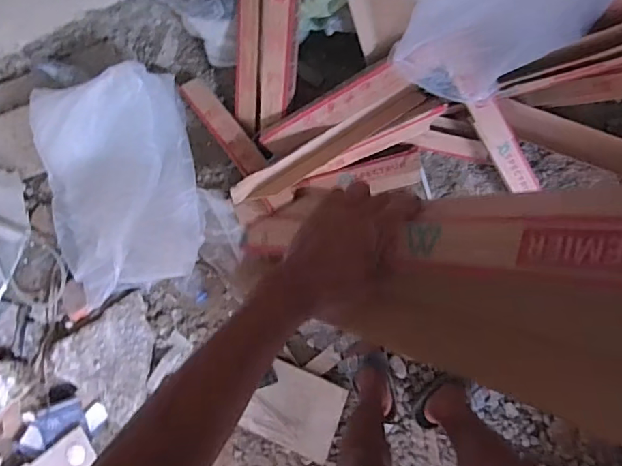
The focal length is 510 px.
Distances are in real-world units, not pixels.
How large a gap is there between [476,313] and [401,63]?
764mm

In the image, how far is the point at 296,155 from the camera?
1197 mm

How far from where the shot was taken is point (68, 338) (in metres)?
1.361

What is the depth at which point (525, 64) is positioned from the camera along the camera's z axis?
3.363 ft

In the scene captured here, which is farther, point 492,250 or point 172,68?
point 172,68

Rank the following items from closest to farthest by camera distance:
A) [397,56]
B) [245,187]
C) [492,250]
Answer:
[492,250] < [397,56] < [245,187]

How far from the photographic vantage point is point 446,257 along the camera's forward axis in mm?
396

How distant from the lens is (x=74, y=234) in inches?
52.61

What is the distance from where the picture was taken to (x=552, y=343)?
0.412 meters

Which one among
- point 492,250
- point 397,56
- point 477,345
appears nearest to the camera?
point 492,250

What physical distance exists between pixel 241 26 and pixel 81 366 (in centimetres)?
93.9

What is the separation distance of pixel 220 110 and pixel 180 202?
9.94 inches

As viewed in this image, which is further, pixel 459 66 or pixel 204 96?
pixel 204 96

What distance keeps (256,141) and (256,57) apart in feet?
0.706

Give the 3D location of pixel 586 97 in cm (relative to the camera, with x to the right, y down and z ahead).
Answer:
(60.3, -30.2, 108.3)

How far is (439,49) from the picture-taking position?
100.7 cm

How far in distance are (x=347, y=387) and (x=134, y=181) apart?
2.350 ft

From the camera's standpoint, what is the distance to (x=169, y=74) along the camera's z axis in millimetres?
1322

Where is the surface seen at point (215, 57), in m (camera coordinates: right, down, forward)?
(-0.247, -0.461, 1.279)

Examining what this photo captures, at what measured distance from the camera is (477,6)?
89.7 cm

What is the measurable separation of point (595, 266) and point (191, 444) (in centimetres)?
29.7

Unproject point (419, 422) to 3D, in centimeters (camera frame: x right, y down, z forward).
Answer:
(25.9, 43.9, 127.8)

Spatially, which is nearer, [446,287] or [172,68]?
[446,287]
